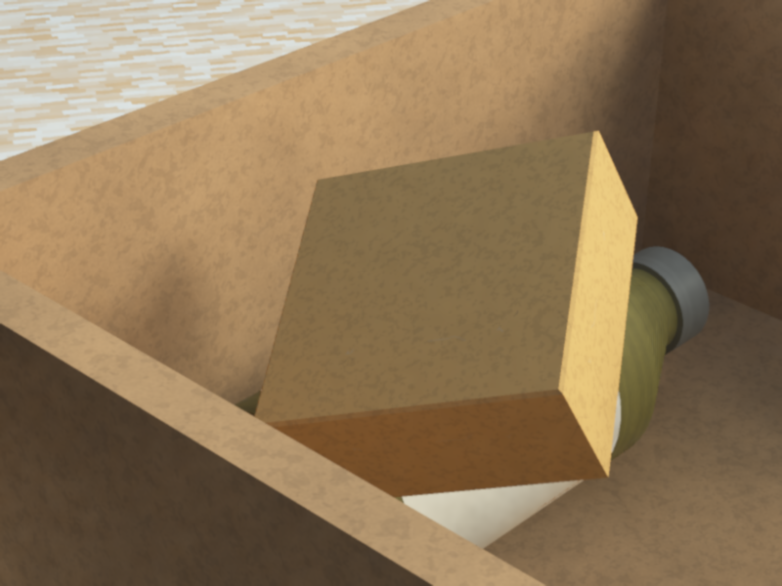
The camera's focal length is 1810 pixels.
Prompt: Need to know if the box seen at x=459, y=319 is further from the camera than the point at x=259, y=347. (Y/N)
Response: N

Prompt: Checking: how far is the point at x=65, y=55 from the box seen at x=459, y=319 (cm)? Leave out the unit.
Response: 201.4

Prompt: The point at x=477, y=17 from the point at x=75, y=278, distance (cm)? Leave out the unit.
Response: 14.5

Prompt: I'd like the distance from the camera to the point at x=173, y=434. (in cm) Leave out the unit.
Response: 32.2

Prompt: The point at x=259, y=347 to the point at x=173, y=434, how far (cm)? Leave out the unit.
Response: 16.3

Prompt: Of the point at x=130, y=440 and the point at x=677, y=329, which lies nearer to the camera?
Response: point at x=130, y=440

